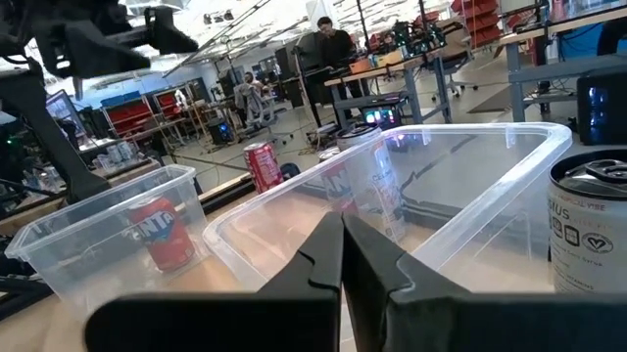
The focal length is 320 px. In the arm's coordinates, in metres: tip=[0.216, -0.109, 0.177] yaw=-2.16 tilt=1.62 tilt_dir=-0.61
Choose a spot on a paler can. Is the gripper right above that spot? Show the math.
Paler can: pixel (589, 175)
Going straight down, the gripper lands at: (373, 327)
Error right in the image ≈ 0.125 m
Error up in the image ≈ 0.054 m
Image right, in the arm's axes = (cos(yaw), sin(yaw)) = (cos(-2.16), sin(-2.16)) = (-0.556, -0.831)
Image up, in the arm's axes = (-sin(yaw), cos(yaw)) = (0.831, -0.556)
Move = error right × image right + error up × image up = 0.125 × (-0.556, -0.831) + 0.054 × (0.831, -0.556) = (-0.025, -0.134) m
New position = tip + move = (0.216, -0.109) + (-0.025, -0.134) = (0.191, -0.243) m
Distance to move = √((-0.025)² + (-0.134)²) = 0.136 m
Lined up (within 0.02 m)? 0.136 ≥ 0.02, so no
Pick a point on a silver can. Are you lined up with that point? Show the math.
Silver can: pixel (368, 165)
Going straight down, the gripper lands at: (373, 327)
Error right in the image ≈ 0.039 m
Error up in the image ≈ 0.268 m
Image right, in the arm's axes = (cos(yaw), sin(yaw)) = (cos(-2.16), sin(-2.16)) = (-0.556, -0.831)
Image up, in the arm's axes = (-sin(yaw), cos(yaw)) = (0.831, -0.556)
Move = error right × image right + error up × image up = 0.039 × (-0.556, -0.831) + 0.268 × (0.831, -0.556) = (0.201, -0.181) m
New position = tip + move = (0.216, -0.109) + (0.201, -0.181) = (0.417, -0.290) m
Distance to move = √(0.201² + (-0.181)²) = 0.270 m
Lined up (within 0.02 m)? 0.270 ≥ 0.02, so no
